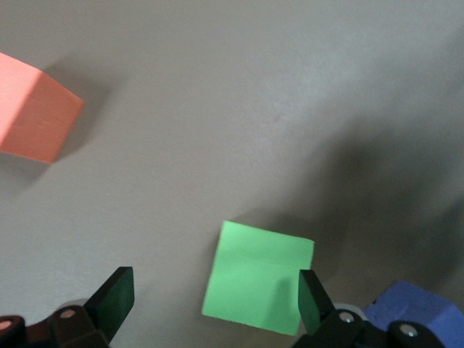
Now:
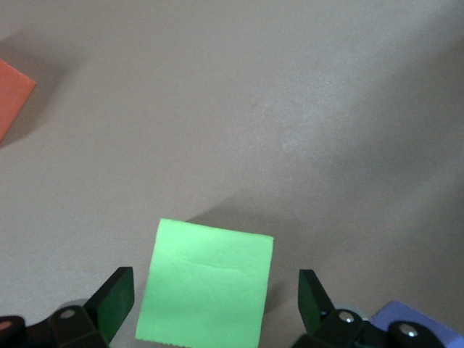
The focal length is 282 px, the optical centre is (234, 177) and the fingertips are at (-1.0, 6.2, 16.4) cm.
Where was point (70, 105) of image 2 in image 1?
[115, 121]
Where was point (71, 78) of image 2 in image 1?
[114, 96]
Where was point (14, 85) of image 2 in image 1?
[67, 104]
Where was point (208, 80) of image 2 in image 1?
[235, 96]
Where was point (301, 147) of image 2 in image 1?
[318, 153]
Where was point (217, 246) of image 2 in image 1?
[269, 245]
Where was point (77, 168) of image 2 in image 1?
[124, 176]
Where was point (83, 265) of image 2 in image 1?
[137, 260]
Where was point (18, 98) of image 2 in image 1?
[70, 116]
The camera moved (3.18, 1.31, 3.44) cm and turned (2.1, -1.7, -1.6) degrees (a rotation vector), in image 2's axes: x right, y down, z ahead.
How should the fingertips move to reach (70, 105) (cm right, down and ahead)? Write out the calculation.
Match in image 1: (115, 121)
Lens distortion: small
Corrected for the turn = (115, 121) rotated by (-2.1, 1.7, 1.6) degrees = (127, 129)
Parallax in x = 127 - 70 = 57 px
Pixels from centre = 127 - 234 = -107 px
Depth = (focal length × move right - pixels from centre × move ahead) / parallax = (282 × 3.18 - (-107) × 3.44) / 57 = (896.76 - (-368.08)) / 57 = 1264.84 / 57 = 22.2 cm
Right of the camera ≈ -13.1 cm
Down from the camera ≈ -5.7 cm
From the fingertips = (right, down, depth) - fingertips = (-13.1, -5.7, 22.2) - (-1.0, 6.2, 16.4) = (-12.1, -11.9, 5.8) cm
Between the fingers? no
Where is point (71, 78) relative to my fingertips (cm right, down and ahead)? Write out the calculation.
Match in image 1: (114, 96)
Lens distortion: small
Corrected for the turn = (114, 96) rotated by (-2.1, 1.7, 1.6) degrees = (127, 105)
Parallax in x = 127 - 71 = 56 px
Pixels from centre = 127 - 234 = -107 px
Depth = (focal length × move right - pixels from centre × move ahead) / parallax = (282 × 3.18 - (-107) × 3.44) / 56 = (896.76 - (-368.08)) / 56 = 1264.84 / 56 = 22.6 cm
Right of the camera = (x - centre x) × depth / focal length = (71 - 234) × 22.6 / 282 = -13.1 cm
Down from the camera = (y - centre y) × depth / focal length = (78 - 177) × 22.6 / 282 = -7.9 cm
From the fingertips = (right, down, depth) - fingertips = (-13.1, -7.9, 22.6) - (-1.0, 6.2, 16.4) = (-12.1, -14.1, 6.2) cm
Between the fingers? no
